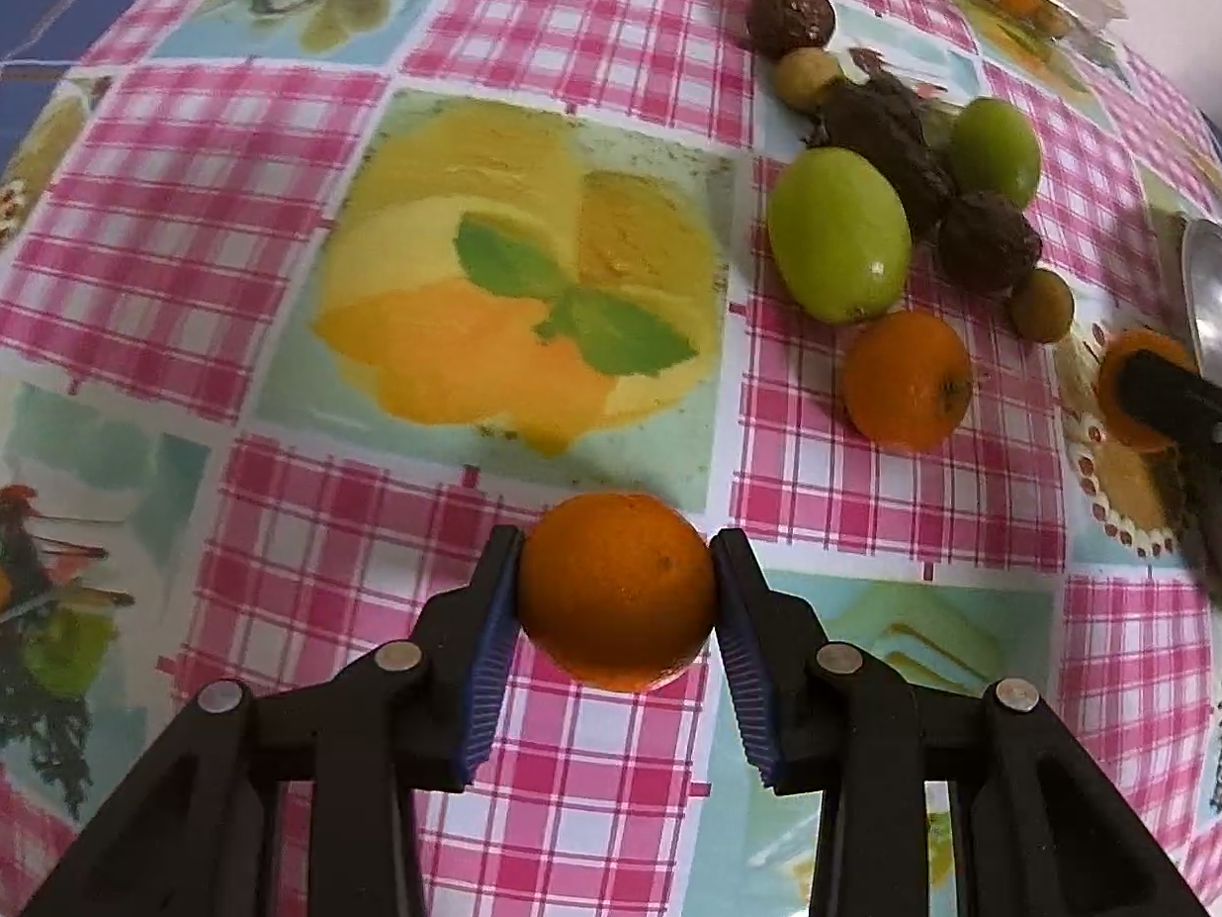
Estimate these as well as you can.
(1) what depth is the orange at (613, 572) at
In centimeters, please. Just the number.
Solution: 10.0
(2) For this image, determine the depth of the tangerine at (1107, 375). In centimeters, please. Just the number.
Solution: 11.7
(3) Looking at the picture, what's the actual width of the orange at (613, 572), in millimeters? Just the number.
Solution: 35
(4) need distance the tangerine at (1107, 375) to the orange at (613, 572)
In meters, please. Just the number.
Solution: 0.132
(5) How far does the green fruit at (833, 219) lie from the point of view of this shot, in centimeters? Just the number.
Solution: 14.6
